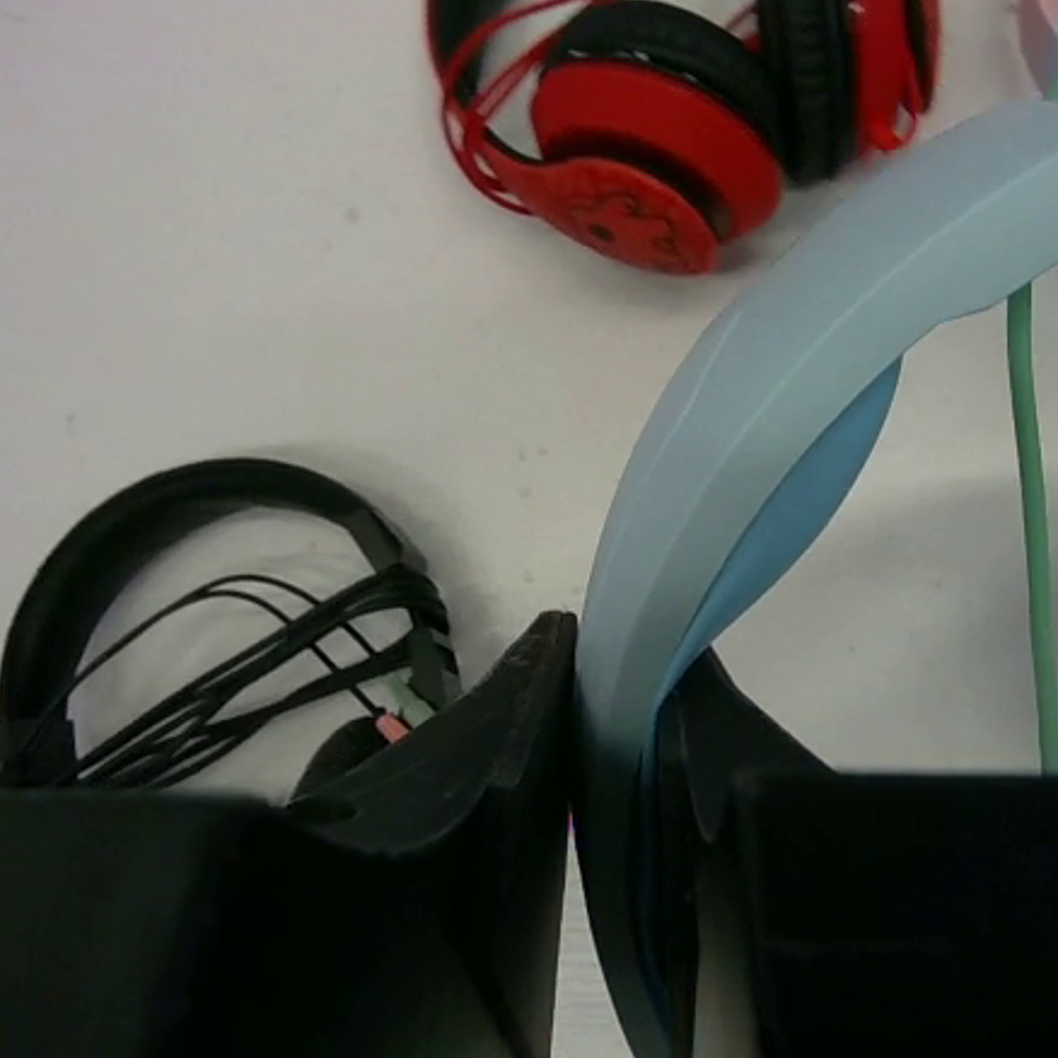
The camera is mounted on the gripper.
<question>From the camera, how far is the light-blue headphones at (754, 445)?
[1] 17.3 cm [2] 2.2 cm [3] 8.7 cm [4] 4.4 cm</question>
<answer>3</answer>
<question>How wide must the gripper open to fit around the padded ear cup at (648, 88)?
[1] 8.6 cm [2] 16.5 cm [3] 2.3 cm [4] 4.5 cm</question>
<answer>4</answer>
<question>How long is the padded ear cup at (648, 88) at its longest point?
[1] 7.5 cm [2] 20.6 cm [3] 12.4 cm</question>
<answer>1</answer>
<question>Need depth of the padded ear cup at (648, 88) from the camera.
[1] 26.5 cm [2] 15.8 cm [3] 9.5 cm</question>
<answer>1</answer>
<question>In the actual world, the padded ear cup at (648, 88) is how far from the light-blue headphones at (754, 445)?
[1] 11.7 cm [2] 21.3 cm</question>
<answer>2</answer>
